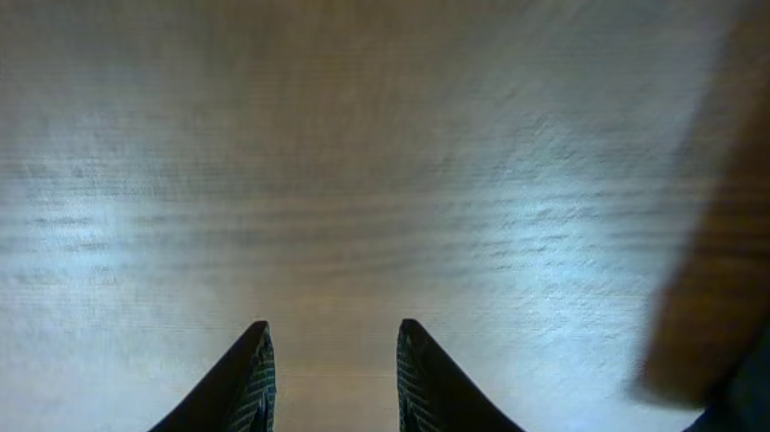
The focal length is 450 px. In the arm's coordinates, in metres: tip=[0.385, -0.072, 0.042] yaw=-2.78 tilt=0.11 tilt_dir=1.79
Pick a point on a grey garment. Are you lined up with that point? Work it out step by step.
Grey garment: at (747, 410)
Where the gripper would land: (339, 203)
Gap right in the image: about 0.165 m
Gap up in the image: about -0.092 m
Image right, in the arm's axes = (cos(yaw), sin(yaw)) = (cos(-2.78), sin(-2.78)) = (-0.935, -0.354)
Image up, in the arm's axes = (-sin(yaw), cos(yaw)) = (0.354, -0.935)
Move = gap right * image right + gap up * image up = 0.165 * (-0.935, -0.354) + (-0.092) * (0.354, -0.935) = (-0.187, 0.028) m
Target = tip + move = (0.385, -0.072) + (-0.187, 0.028) = (0.198, -0.044) m
Distance to move = sqrt((-0.187)^2 + 0.028^2) = 0.189 m
Lined up (within 0.02 m)? 0.189 >= 0.02, so no
